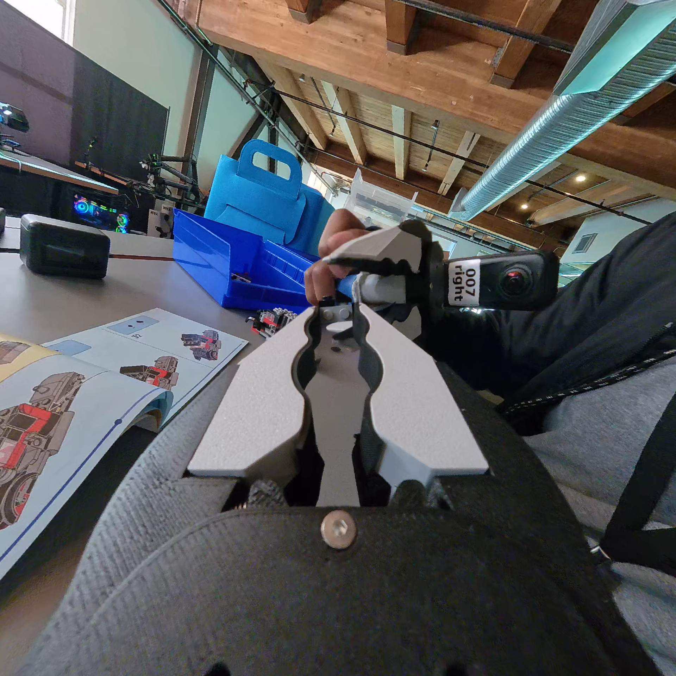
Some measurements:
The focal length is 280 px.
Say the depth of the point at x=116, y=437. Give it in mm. Looks like 149 millimeters.
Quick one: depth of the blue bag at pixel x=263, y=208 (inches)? Around 30.9 inches.
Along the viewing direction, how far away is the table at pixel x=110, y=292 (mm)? Roughly 364 millimeters.
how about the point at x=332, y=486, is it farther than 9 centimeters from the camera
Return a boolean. true
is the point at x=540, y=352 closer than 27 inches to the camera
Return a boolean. true
